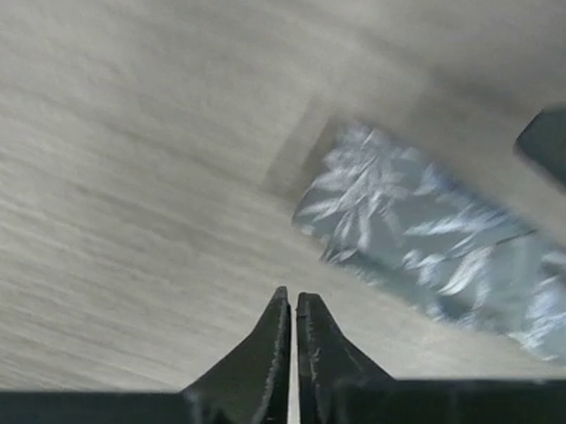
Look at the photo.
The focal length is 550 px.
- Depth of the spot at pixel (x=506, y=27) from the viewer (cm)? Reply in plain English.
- Looking through the camera, the spot at pixel (x=506, y=27) is about 20.9 cm away.
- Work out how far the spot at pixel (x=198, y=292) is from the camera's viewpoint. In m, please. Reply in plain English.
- The distance between the lens and the spot at pixel (x=198, y=292) is 0.216 m.
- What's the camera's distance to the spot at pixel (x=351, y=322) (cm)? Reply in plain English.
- In camera coordinates, the spot at pixel (x=351, y=322) has a depth of 22.3 cm.
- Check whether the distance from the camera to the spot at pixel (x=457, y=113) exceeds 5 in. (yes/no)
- Yes.
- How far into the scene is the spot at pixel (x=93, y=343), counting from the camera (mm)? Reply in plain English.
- The camera sees the spot at pixel (x=93, y=343) at a depth of 217 mm.
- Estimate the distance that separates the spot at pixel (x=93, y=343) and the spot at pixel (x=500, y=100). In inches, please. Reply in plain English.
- The actual distance between the spot at pixel (x=93, y=343) and the spot at pixel (x=500, y=100) is close to 7.3 in.
